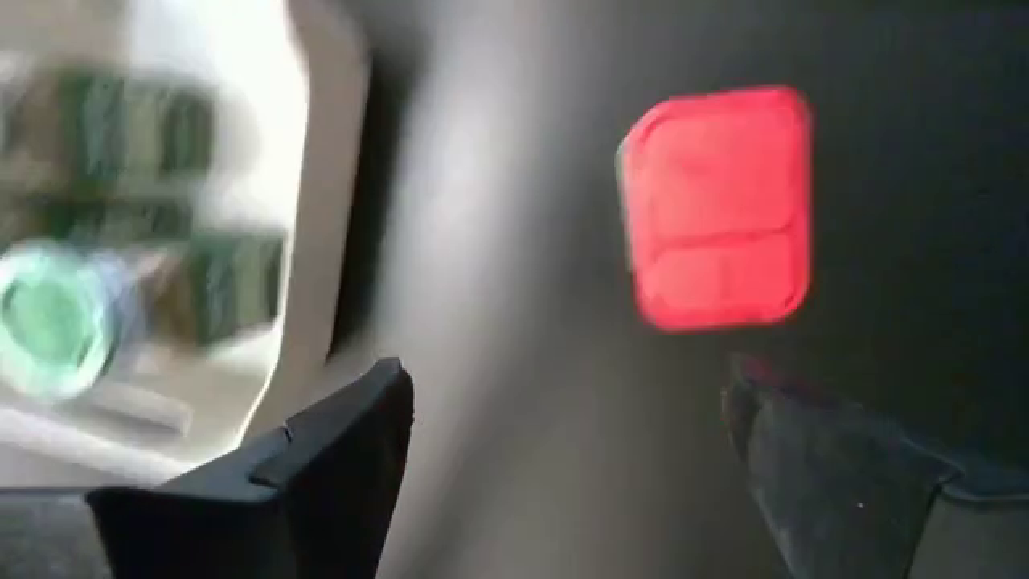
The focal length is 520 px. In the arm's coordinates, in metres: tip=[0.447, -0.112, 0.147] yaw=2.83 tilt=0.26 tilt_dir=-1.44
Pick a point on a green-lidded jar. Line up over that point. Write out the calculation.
Green-lidded jar: at (73, 320)
Going straight down, the gripper lands at: (575, 302)
Gap right in the picture ~ -0.146 m
Gap up in the picture ~ 0.007 m (measured in the arm's xy plane; from this camera angle, the point appears below the landing spot)
Picture right, in the arm's axes = (cos(yaw), sin(yaw)) = (cos(2.83), sin(2.83)) = (-0.952, 0.307)
Picture up, in the arm's axes = (-sin(yaw), cos(yaw)) = (-0.307, -0.952)
Move = gap right * picture right + gap up * picture up = -0.146 * (-0.952, 0.307) + 0.007 * (-0.307, -0.952) = (0.137, -0.051) m
New position = tip + move = (0.447, -0.112) + (0.137, -0.051) = (0.584, -0.163) m
Length of the move = sqrt(0.137**2 + (-0.051)**2) = 0.146 m
Lined up before the move (within 0.02 m)? 0.146 >= 0.02, so no
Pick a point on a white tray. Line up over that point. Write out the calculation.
White tray: at (274, 143)
Going straight down, the gripper lands at: (575, 302)
Gap right in the picture ~ -0.141 m
Gap up in the picture ~ 0.074 m
Picture right, in the arm's axes = (cos(yaw), sin(yaw)) = (cos(2.83), sin(2.83)) = (-0.952, 0.307)
Picture up, in the arm's axes = (-sin(yaw), cos(yaw)) = (-0.307, -0.952)
Move = gap right * picture right + gap up * picture up = -0.141 * (-0.952, 0.307) + 0.074 * (-0.307, -0.952) = (0.112, -0.114) m
New position = tip + move = (0.447, -0.112) + (0.112, -0.114) = (0.559, -0.226) m
Length of the move = sqrt(0.112**2 + (-0.114)**2) = 0.160 m
Lined up before the move (within 0.02 m)? 0.160 >= 0.02, so no
